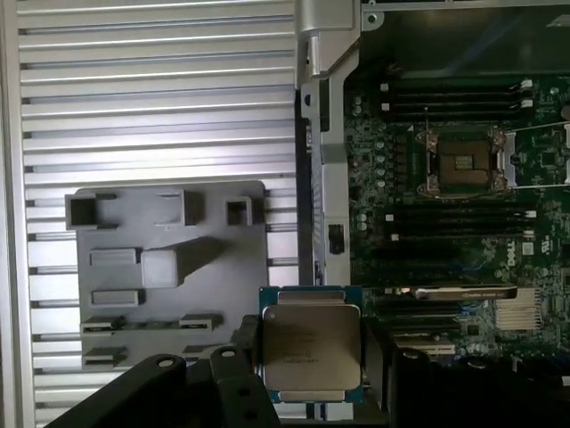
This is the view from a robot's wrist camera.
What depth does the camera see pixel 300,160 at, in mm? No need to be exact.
380
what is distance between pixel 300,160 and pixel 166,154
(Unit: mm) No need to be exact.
155
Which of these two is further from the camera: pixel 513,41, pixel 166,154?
pixel 166,154
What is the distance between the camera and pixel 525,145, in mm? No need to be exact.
376
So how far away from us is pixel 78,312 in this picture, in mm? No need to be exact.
403
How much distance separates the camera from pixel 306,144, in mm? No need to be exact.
375
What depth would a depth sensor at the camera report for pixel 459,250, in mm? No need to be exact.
379
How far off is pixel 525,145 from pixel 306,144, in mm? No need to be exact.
237
